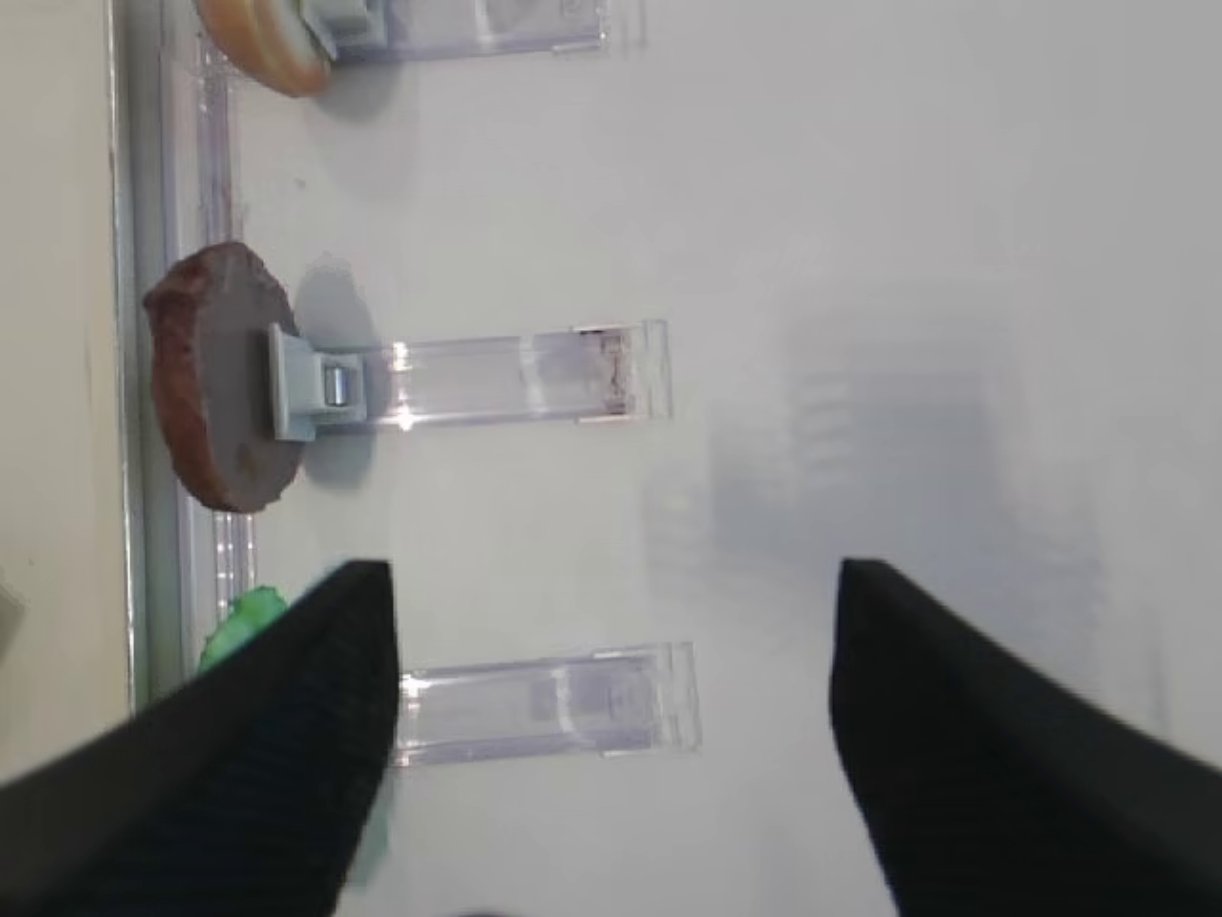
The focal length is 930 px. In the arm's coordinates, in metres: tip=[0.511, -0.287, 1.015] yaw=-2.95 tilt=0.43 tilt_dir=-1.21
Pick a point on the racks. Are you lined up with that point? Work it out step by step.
Racks: pixel (526, 375)
Where the gripper would land: (657, 522)
Error right in the image ≈ -0.051 m
Error up in the image ≈ 0.056 m
Image right, in the arm's axes = (cos(yaw), sin(yaw)) = (cos(-2.95), sin(-2.95)) = (-0.982, -0.190)
Image up, in the arm's axes = (-sin(yaw), cos(yaw)) = (0.190, -0.982)
Move = error right × image right + error up × image up = -0.051 × (-0.982, -0.190) + 0.056 × (0.190, -0.982) = (0.061, -0.045) m
Goal = tip + move = (0.511, -0.287) + (0.061, -0.045) = (0.572, -0.332) m
Distance to move = √(0.061² + (-0.045)²) = 0.076 m
Lined up (within 0.02 m)? 0.076 ≥ 0.02, so no
